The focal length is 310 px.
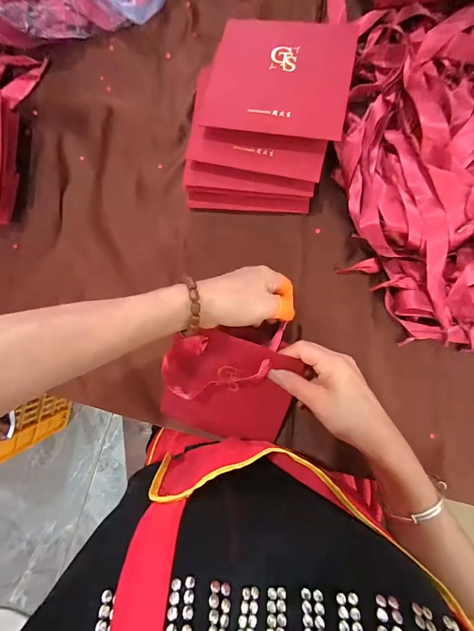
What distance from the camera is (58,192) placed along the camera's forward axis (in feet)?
1.274

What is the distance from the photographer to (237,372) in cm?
32.4

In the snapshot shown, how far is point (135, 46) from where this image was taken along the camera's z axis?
383 mm

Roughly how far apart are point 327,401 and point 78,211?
1.189ft

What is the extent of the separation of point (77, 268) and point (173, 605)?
34.6cm

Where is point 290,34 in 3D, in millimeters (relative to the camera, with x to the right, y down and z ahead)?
(56, -295, 328)

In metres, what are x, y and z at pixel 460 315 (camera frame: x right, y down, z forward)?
(0.216, 0.000, 0.301)

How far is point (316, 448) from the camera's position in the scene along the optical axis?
0.353 metres

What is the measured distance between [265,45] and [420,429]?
0.442m

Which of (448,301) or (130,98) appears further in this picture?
(130,98)

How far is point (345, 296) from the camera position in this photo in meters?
0.355

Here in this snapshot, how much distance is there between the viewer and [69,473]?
38.80 inches

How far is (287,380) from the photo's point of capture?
0.301 meters

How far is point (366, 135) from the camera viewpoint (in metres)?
0.306

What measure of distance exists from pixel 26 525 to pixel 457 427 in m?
1.319

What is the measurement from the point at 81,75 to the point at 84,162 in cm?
10.9

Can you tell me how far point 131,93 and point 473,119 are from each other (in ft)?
1.208

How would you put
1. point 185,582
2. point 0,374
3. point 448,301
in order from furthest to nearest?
1. point 448,301
2. point 0,374
3. point 185,582

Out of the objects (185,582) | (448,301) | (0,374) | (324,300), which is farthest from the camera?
(324,300)

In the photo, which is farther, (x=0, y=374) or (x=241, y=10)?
(x=241, y=10)

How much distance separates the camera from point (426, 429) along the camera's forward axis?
345 mm

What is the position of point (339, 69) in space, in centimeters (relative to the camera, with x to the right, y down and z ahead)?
(10.1, -24.2, 30.6)

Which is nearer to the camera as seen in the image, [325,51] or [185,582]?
[185,582]
